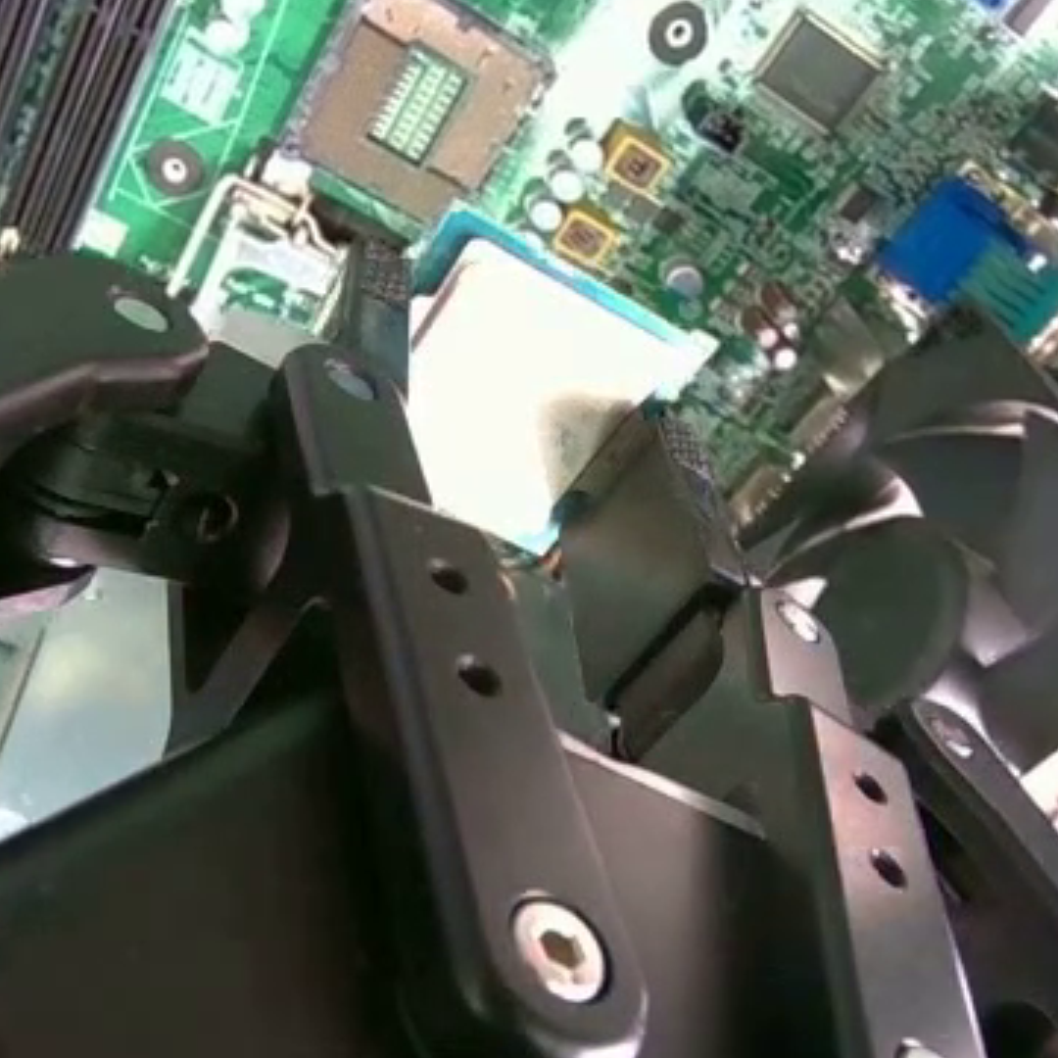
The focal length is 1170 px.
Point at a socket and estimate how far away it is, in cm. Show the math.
Pixel: (418, 98)
Edges: (359, 186), (466, 7)
Size in pixels = √((466 - 359)² + (186 - 7)²) = 209 px
Real size ≈ 4.0 cm
Distance = focal length × real size / size in pixels = 1170 × 4.0 / 209 = 22.4 cm
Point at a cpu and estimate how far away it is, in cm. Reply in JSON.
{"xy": [551, 351], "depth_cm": 14.9}
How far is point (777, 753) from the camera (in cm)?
10.5
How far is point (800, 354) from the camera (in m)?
0.27
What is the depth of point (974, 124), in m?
0.24
